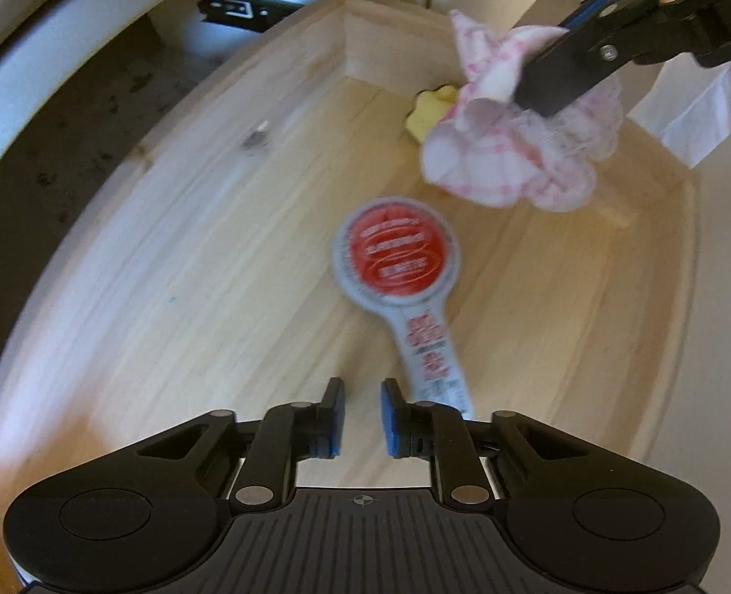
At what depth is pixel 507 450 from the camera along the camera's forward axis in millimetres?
77

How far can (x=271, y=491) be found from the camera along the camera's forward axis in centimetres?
6.0

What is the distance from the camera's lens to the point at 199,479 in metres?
0.06

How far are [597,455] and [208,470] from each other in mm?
88

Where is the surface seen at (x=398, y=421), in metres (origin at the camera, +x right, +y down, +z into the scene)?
(0.010, 0.038, 0.106)

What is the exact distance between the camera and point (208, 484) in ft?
0.22

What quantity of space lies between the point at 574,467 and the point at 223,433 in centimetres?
8.3

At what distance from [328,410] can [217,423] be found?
1.36 inches

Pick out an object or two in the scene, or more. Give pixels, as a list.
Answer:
- black metal slide rail [243,10]

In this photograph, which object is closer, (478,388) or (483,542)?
(483,542)

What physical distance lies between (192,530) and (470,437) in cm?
6.5

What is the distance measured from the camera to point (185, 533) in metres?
0.04

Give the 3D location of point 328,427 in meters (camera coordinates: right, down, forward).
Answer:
(-0.011, 0.038, 0.101)

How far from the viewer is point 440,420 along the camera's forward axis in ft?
0.31

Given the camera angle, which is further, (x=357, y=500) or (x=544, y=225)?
(x=544, y=225)

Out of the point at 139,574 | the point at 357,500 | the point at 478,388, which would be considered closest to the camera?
the point at 139,574

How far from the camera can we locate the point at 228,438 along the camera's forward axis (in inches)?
3.28

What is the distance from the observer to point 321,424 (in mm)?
102
